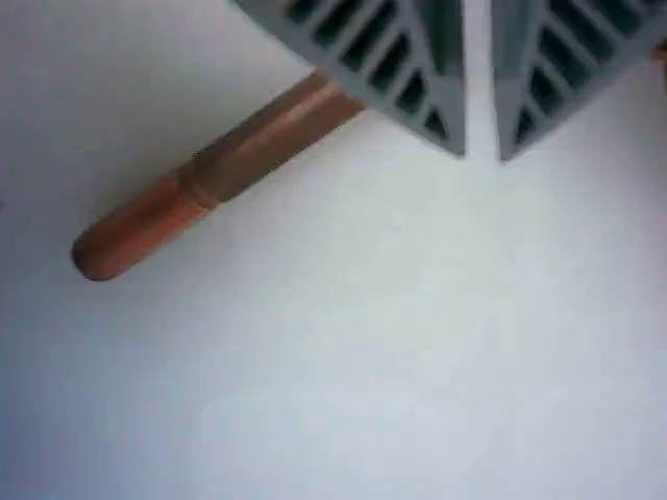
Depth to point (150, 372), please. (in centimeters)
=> About 16.7 cm
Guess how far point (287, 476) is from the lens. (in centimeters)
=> About 15.5 cm
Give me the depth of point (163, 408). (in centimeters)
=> About 16.2 cm
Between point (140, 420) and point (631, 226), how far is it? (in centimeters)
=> About 20.6 cm
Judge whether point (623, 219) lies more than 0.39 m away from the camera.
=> No
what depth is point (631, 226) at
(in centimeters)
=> About 19.9 cm
